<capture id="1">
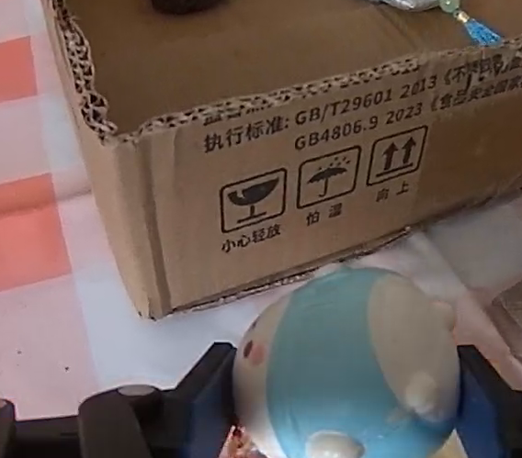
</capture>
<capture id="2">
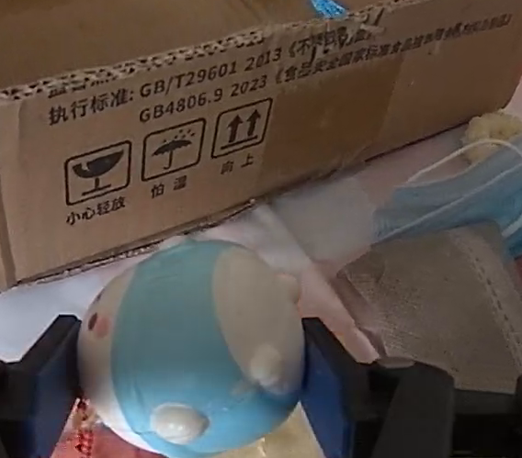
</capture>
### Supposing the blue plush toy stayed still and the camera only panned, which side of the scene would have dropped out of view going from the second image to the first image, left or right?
Right.

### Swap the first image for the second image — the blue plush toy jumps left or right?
Left.

